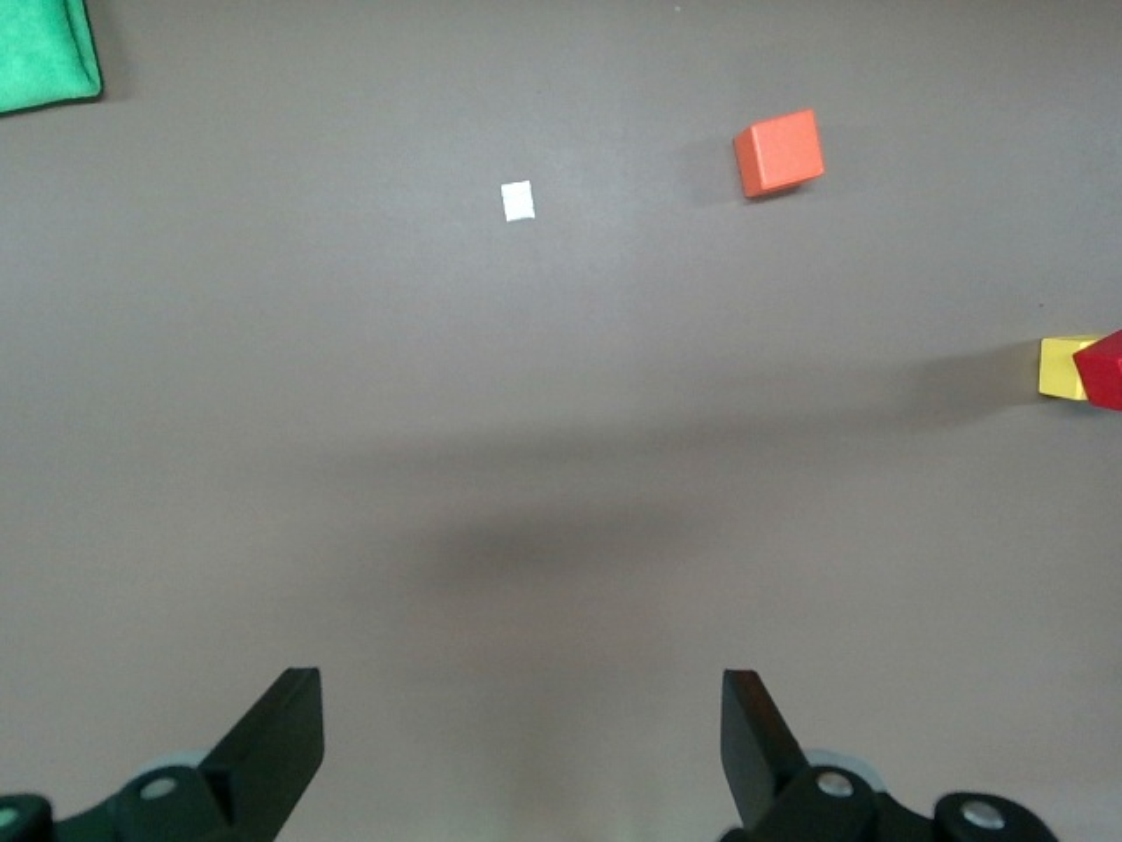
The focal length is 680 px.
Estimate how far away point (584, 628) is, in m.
0.637
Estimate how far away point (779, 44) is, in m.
0.547
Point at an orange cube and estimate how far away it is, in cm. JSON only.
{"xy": [777, 149], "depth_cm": 51.4}
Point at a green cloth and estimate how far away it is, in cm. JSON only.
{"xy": [48, 60], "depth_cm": 51.7}
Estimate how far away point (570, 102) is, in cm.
55.1
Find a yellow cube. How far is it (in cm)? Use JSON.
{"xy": [1061, 381], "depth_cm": 58.0}
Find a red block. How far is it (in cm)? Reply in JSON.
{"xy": [1096, 355], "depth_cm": 53.7}
